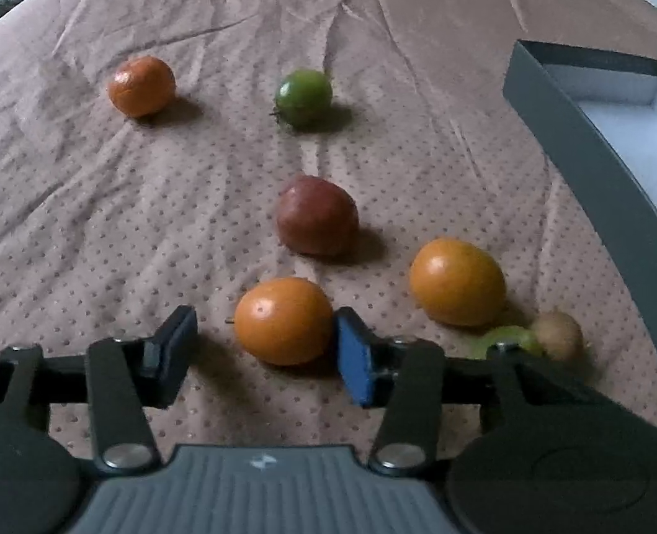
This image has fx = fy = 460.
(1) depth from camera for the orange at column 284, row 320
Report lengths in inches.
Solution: 6.0 in
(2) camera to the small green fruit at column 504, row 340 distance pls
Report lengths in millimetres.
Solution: 156 mm
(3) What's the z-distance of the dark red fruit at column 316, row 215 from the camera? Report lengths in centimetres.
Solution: 18.5 cm
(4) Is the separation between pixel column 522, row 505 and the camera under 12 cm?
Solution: yes
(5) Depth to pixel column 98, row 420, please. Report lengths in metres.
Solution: 0.068 m
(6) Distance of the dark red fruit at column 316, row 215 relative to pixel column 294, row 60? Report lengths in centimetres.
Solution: 16.0 cm
